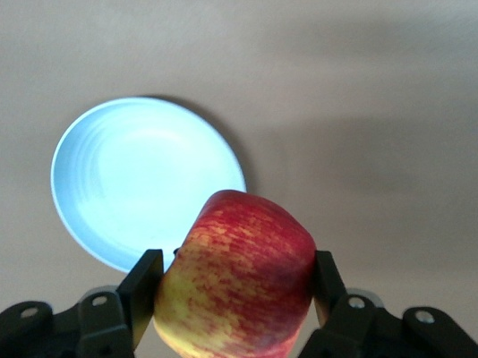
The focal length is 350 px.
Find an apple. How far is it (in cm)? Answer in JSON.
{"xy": [234, 295], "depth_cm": 11.9}
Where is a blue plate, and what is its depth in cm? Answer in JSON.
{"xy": [140, 163], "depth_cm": 36.0}
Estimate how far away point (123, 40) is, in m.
0.329
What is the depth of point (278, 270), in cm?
12.7
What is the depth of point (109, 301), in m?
0.112
